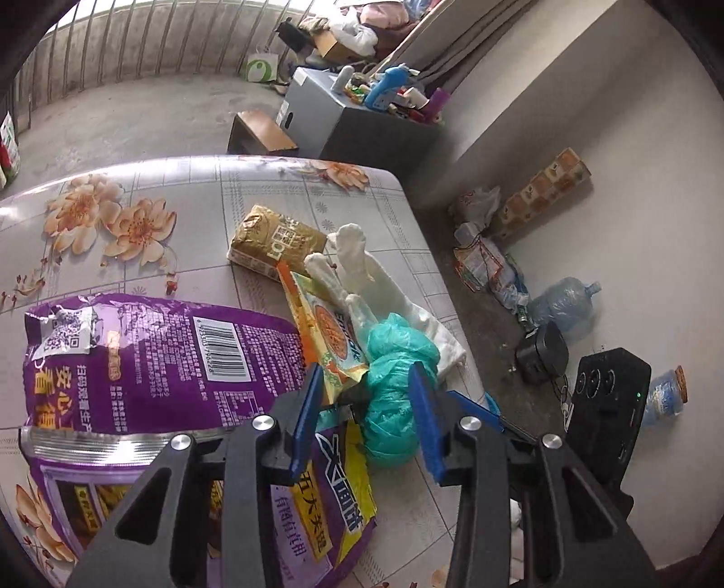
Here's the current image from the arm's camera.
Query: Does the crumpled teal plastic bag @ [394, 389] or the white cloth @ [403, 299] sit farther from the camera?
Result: The more distant is the white cloth.
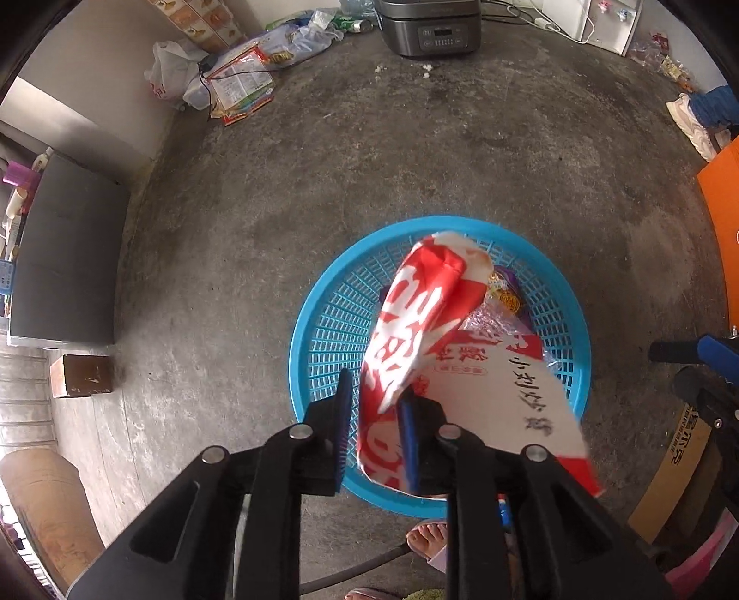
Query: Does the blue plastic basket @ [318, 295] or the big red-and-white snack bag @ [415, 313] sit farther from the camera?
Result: The more distant is the blue plastic basket.
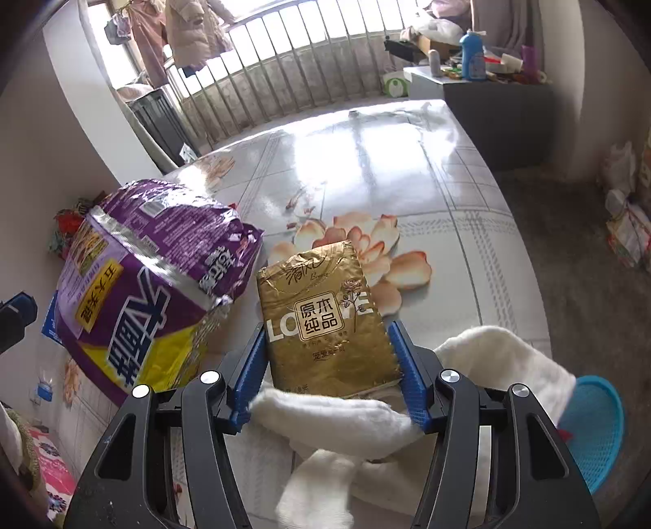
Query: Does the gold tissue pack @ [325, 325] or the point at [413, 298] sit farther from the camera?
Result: The more distant is the point at [413, 298].
